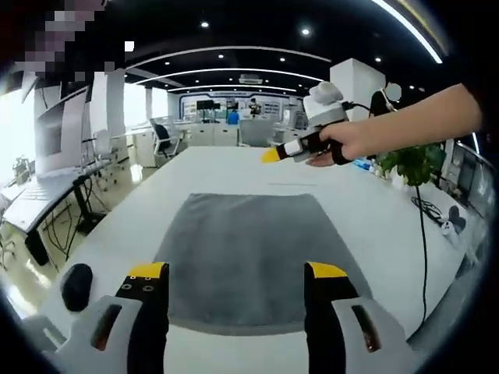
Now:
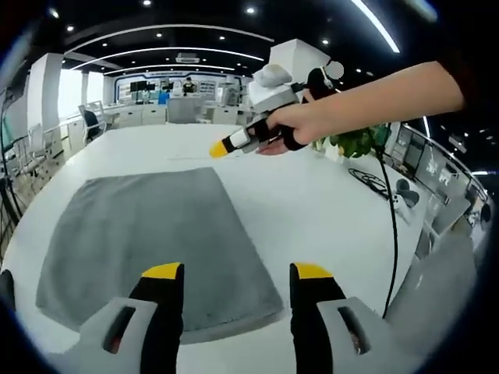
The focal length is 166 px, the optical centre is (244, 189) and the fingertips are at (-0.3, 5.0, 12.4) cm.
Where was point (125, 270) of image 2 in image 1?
[260, 276]
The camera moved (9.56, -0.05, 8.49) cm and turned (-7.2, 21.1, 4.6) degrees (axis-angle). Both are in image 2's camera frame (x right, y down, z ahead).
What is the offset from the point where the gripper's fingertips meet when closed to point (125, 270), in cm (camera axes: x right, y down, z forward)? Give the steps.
Match in image 1: (260, 276)
Lens distortion: too large to triangulate
Estimated depth ~ 15.1 cm
Right of the camera ~ -15.2 cm
Down from the camera ~ 10.4 cm
From the fingertips = (right, down, depth) - fingertips = (-15.2, 10.4, 15.1) - (-0.3, 5.0, 12.4) = (-14.9, 5.4, 2.7) cm
Would the fingertips close on that exact spot? no
